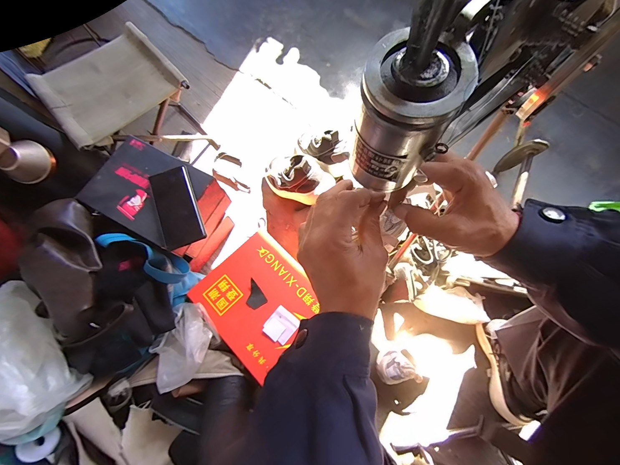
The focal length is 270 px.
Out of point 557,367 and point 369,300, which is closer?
point 369,300

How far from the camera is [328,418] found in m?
0.20

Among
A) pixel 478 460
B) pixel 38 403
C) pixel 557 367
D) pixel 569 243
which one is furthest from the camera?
pixel 478 460

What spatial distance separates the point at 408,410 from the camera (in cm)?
61.0

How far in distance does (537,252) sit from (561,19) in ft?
0.59

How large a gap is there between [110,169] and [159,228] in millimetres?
171

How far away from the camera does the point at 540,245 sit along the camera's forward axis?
0.24 meters

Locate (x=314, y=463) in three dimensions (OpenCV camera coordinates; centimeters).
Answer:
(0.3, 15.6, 18.2)

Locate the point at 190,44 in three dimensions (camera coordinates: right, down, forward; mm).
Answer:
(-398, -626, 899)

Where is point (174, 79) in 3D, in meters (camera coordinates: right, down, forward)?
(-0.288, -0.325, 0.573)

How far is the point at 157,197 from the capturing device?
51.7 cm

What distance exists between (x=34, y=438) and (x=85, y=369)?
113 mm

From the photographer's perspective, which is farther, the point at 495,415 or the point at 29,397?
the point at 495,415

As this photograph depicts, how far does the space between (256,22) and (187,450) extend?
47.05 inches

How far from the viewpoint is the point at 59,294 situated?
1.401 ft

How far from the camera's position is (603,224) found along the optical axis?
0.24 meters

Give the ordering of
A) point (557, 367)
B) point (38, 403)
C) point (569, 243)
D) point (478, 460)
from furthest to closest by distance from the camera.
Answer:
point (478, 460), point (38, 403), point (557, 367), point (569, 243)

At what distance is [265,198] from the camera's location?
0.78 meters

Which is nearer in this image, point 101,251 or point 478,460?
point 101,251

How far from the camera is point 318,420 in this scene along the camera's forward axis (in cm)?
20.2

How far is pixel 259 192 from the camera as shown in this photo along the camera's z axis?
2.575 ft

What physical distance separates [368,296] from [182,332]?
43.8cm

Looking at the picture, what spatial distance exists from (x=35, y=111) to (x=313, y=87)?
68.8cm
